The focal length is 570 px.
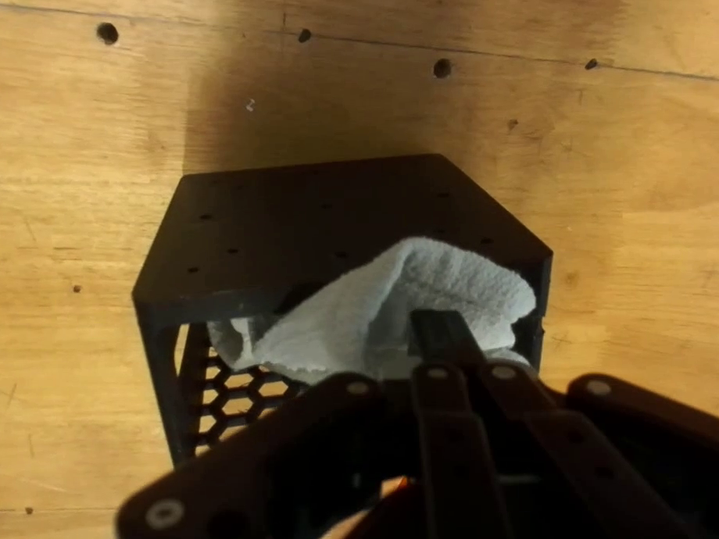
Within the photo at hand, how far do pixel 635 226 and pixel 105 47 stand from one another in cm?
30.0

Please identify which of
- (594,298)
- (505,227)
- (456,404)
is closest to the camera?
(456,404)

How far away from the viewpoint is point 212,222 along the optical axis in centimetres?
22.1

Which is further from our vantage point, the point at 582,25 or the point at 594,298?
the point at 594,298

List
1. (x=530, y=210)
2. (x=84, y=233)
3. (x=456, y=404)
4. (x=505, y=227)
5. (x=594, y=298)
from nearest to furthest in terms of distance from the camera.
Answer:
(x=456, y=404), (x=505, y=227), (x=84, y=233), (x=530, y=210), (x=594, y=298)

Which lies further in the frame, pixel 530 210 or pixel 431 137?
pixel 530 210

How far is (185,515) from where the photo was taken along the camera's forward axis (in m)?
0.08

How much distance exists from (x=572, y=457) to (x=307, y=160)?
228 millimetres

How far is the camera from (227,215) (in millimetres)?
228

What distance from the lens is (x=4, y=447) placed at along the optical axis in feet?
1.12

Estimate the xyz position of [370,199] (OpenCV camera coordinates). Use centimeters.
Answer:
(0.5, -2.9, 23.9)

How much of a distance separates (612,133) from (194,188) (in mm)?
222

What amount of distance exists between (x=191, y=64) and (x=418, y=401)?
8.48 inches

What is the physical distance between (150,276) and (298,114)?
13.7cm

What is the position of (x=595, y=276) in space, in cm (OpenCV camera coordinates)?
(14.2, 0.4, 35.4)

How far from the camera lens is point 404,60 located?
0.924 ft

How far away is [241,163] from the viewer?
0.29 m

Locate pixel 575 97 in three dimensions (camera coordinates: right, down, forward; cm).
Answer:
(11.2, -9.0, 30.3)

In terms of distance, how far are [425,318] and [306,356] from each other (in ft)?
0.12

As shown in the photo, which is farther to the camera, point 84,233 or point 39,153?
point 84,233

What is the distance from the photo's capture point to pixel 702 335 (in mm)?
387

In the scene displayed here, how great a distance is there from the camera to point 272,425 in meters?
0.11

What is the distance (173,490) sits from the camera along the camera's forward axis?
0.290ft
